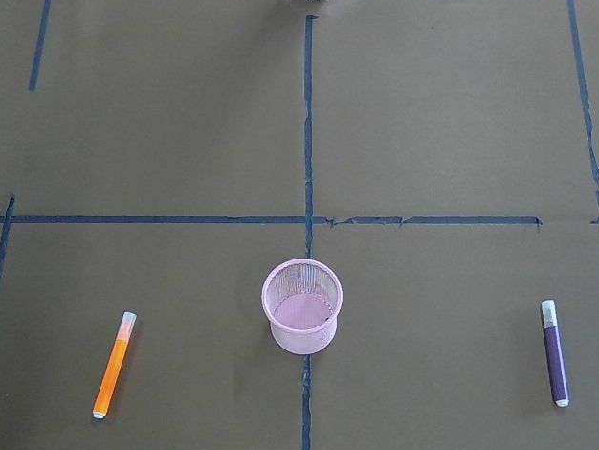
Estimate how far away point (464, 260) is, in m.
0.882
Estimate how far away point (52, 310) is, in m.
0.852
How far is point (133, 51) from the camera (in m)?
0.992
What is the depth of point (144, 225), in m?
0.894
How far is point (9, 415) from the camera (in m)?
0.800
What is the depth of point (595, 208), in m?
0.905
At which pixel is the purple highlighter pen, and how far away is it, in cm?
(556, 363), 82.4 cm
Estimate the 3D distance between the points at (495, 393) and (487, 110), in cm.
41.8
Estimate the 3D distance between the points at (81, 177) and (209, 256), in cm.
21.6
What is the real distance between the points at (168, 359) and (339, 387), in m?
0.213
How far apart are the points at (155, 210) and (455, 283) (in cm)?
41.1
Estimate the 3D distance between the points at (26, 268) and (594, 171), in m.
0.777
